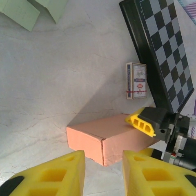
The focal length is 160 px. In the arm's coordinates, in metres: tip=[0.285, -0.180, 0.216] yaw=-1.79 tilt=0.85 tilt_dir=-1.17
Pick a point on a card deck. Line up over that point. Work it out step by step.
Card deck: pixel (136, 80)
Spot straight below the gripper: (13, 122)
Offset right in the picture ≈ 0.263 m
Offset up in the picture ≈ 0.078 m
Picture right, in the arm's axes = (cos(yaw), sin(yaw)) = (cos(-1.79), sin(-1.79)) = (-0.217, -0.976)
Picture up, in the arm's axes = (-sin(yaw), cos(yaw)) = (0.976, -0.217)
Move = offset right × picture right + offset up × picture up = 0.263 × (-0.217, -0.976) + 0.078 × (0.976, -0.217) = (0.019, -0.274) m
New position = tip + move = (0.285, -0.180) + (0.019, -0.274) = (0.304, -0.454) m
Length of the move = √(0.019² + (-0.274)²) = 0.275 m
Already lined up (within 0.02 m)? 0.275 ≥ 0.02, so no
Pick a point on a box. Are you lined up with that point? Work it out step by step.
Box: pixel (96, 141)
Spot straight below the gripper: (13, 122)
Offset right in the picture ≈ 0.082 m
Offset up in the picture ≈ -0.025 m
Picture right, in the arm's axes = (cos(yaw), sin(yaw)) = (cos(-1.79), sin(-1.79)) = (-0.217, -0.976)
Picture up, in the arm's axes = (-sin(yaw), cos(yaw)) = (0.976, -0.217)
Move = offset right × picture right + offset up × picture up = 0.082 × (-0.217, -0.976) + (-0.025) × (0.976, -0.217) = (-0.042, -0.075) m
New position = tip + move = (0.285, -0.180) + (-0.042, -0.075) = (0.243, -0.255) m
Length of the move = √((-0.042)² + (-0.075)²) = 0.086 m
Lined up (within 0.02 m)? 0.086 ≥ 0.02, so no
